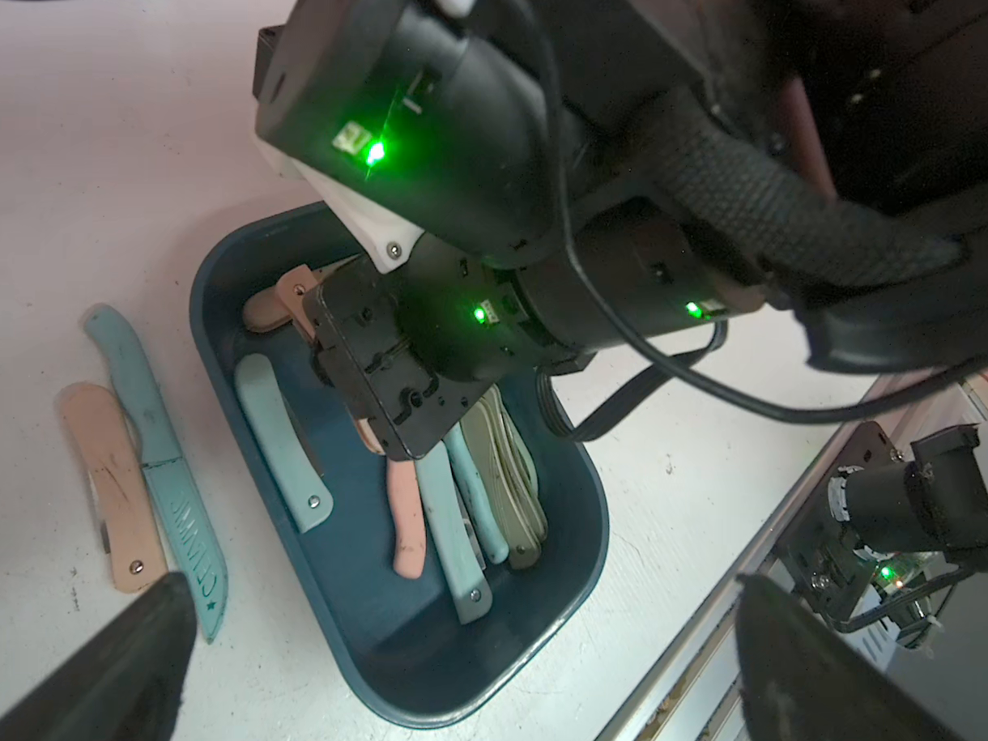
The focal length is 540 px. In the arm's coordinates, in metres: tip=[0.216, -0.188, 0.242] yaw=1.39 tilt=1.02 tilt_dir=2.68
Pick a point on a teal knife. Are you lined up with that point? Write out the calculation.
Teal knife: pixel (166, 471)
Where the gripper would land, going straight down: (276, 608)
Offset right in the image ≈ -0.062 m
Offset up in the image ≈ 0.057 m
Image right, in the arm's axes = (cos(yaw), sin(yaw)) = (cos(1.39), sin(1.39)) = (0.180, 0.984)
Image up, in the arm's axes = (-sin(yaw), cos(yaw)) = (-0.984, 0.180)
Move = offset right × image right + offset up × image up = -0.062 × (0.180, 0.984) + 0.057 × (-0.984, 0.180) = (-0.067, -0.051) m
New position = tip + move = (0.216, -0.188) + (-0.067, -0.051) = (0.149, -0.239) m
Length of the move = √((-0.067)² + (-0.051)²) = 0.084 m
Lined up (within 0.02 m)? 0.084 ≥ 0.02, so no
